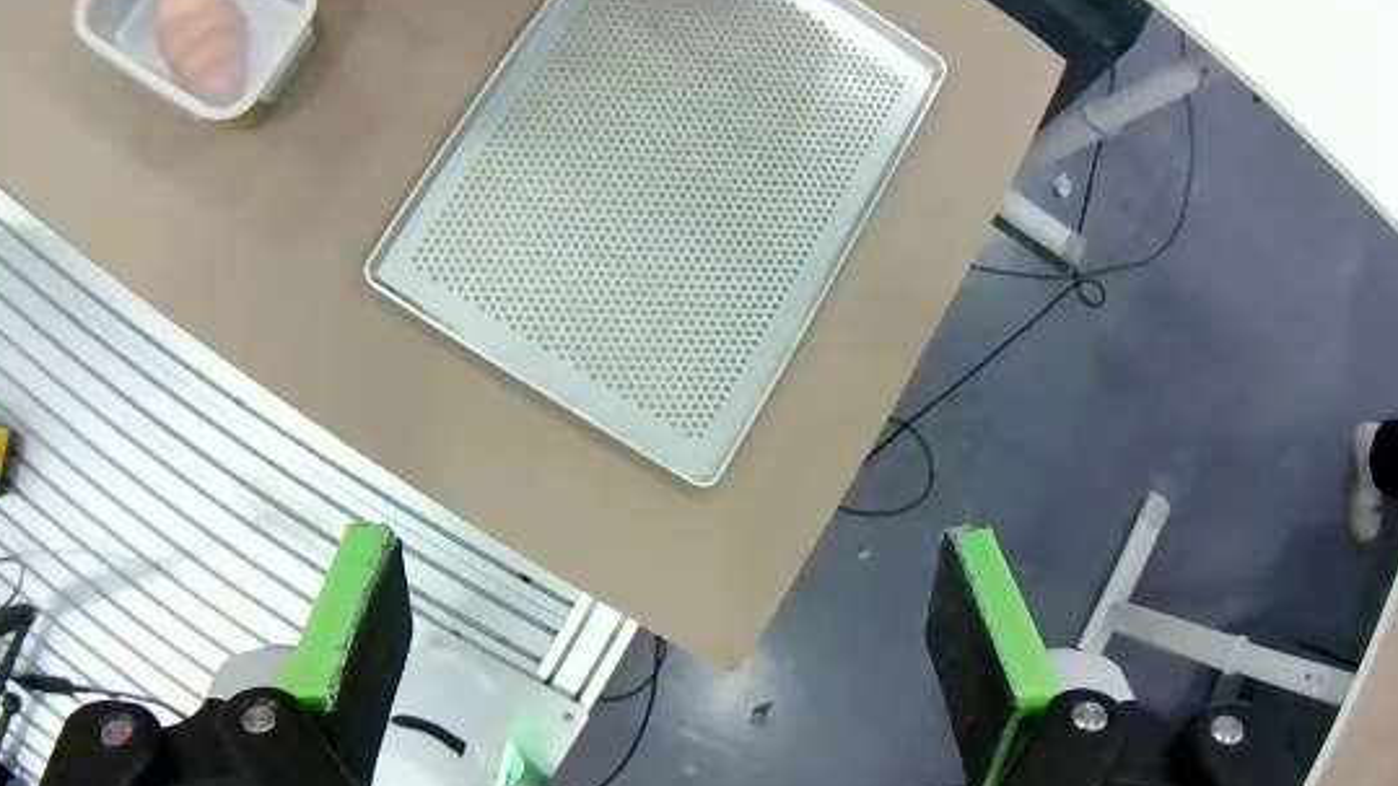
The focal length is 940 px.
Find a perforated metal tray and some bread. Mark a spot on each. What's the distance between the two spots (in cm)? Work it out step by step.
Perforated metal tray: pixel (634, 221), depth ≈ 71.4 cm
Bread: pixel (195, 14), depth ≈ 67.2 cm
Gap across the image ≈ 39.5 cm
Depth gap = 71.4 - 67.2 = 4.2 cm
Straight-line distance = √(gap across the image² + depth gap²) = √(39.5² + 4.2²) = 39.7 cm
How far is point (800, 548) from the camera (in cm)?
70.1
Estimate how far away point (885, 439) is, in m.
1.64
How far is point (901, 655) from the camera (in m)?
1.60
